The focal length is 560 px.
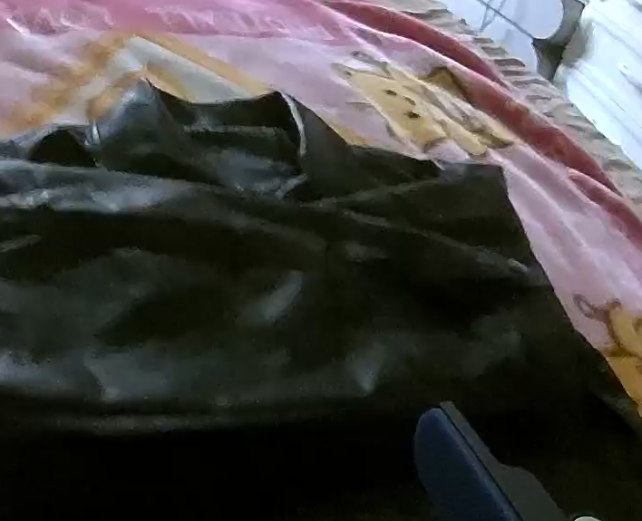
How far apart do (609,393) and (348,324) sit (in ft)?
0.65

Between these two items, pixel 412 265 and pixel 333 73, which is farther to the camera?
pixel 333 73

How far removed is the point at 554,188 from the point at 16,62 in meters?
0.54

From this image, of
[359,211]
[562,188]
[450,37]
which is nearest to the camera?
[359,211]

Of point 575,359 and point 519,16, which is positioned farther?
point 519,16

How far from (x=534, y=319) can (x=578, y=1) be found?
1.55m

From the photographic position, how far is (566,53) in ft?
5.01

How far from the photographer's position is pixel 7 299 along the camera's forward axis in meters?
0.21

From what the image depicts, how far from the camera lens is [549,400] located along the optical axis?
30.4 centimetres

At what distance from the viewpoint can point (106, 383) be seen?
204mm

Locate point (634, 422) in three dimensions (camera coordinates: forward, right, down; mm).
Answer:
(319, 214, 103)

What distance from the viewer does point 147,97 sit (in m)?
0.36

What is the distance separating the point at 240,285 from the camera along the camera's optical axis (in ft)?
0.91

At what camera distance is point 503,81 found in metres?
0.75

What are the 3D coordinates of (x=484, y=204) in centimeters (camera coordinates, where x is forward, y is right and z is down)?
(40.8, 12.4, -4.1)

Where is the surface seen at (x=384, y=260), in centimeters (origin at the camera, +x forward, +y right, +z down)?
(33.0, 3.7, 0.0)

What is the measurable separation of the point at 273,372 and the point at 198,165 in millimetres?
161

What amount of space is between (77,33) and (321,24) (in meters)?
0.33

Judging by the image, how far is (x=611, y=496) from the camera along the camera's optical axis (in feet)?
0.93

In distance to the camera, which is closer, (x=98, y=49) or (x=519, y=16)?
(x=98, y=49)

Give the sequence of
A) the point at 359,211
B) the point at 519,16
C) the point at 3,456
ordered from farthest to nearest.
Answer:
1. the point at 519,16
2. the point at 359,211
3. the point at 3,456

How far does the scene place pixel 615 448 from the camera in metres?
0.31

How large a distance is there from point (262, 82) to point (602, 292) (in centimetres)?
36.6
